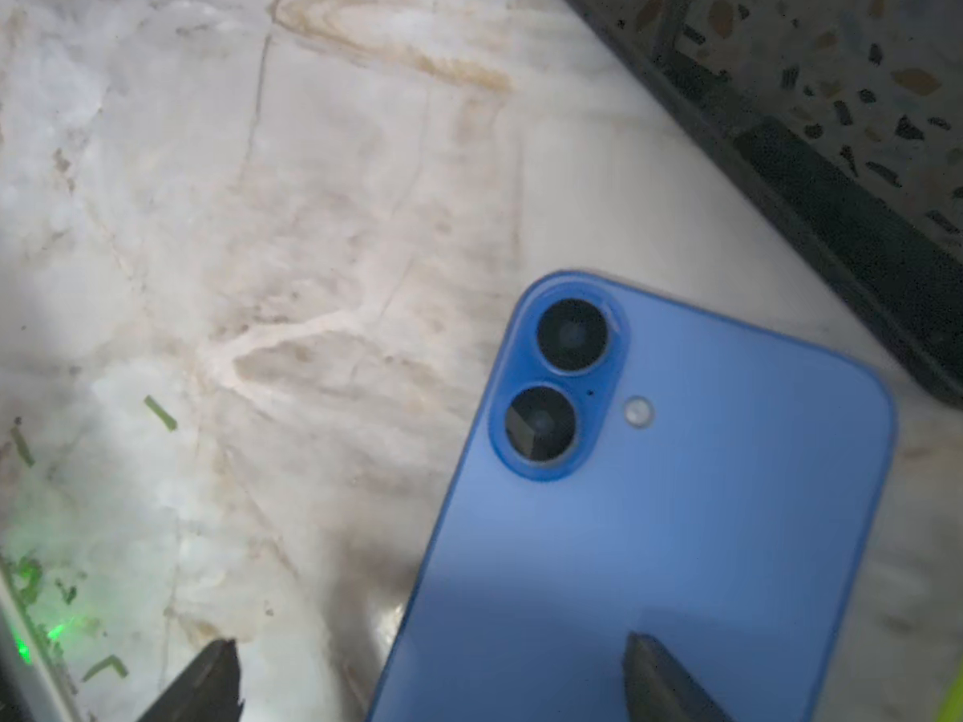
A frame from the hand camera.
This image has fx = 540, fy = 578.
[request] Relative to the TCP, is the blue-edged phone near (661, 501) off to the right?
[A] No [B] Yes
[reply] [B]
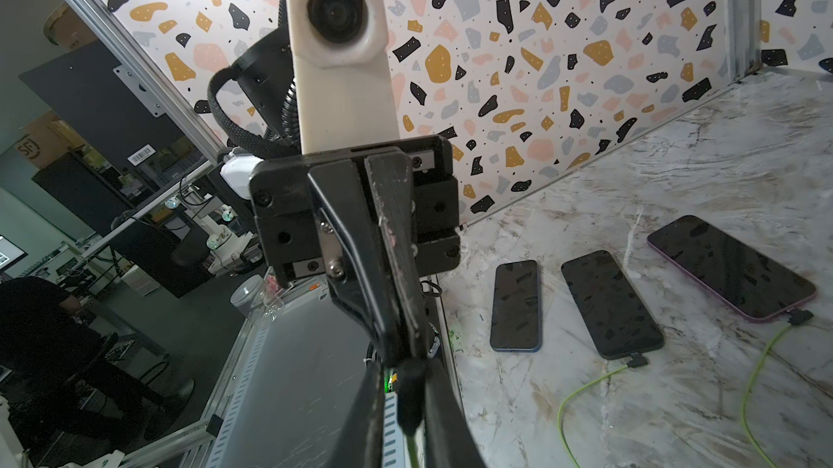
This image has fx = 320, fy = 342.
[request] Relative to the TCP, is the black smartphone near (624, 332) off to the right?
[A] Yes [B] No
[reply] [A]
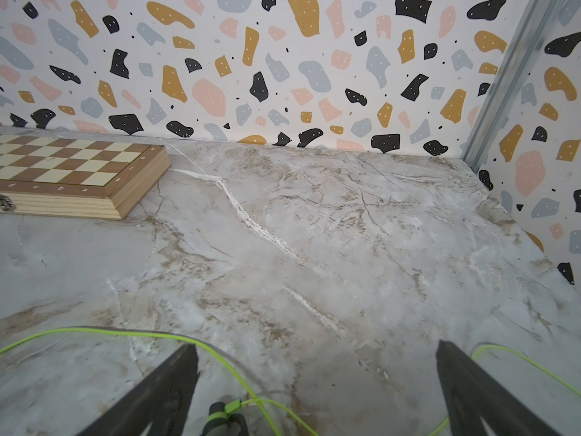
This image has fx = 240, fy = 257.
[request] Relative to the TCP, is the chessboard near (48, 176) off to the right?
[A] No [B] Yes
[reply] [A]
